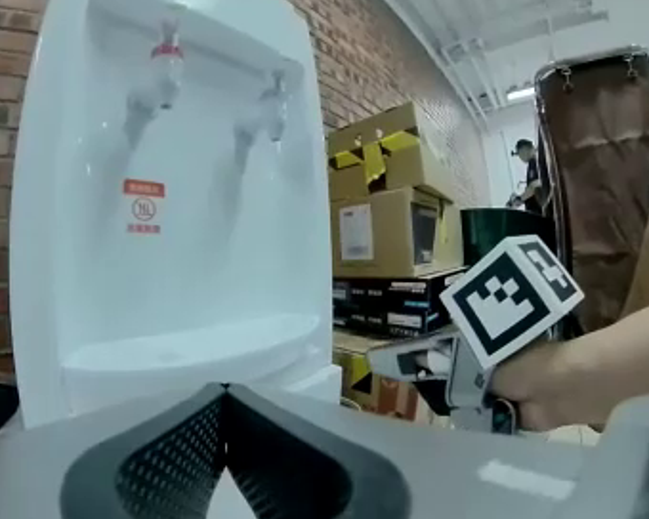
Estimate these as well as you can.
the point at (98, 229) distance from lens (inches) = 6.1
farther-by the point at (455, 86) vs the point at (226, 214) (inches) = 127.6
distance from the point at (226, 214) to the point at (287, 313) (inches) = 4.8
which farther the point at (325, 262) or the point at (195, 33) = point at (325, 262)
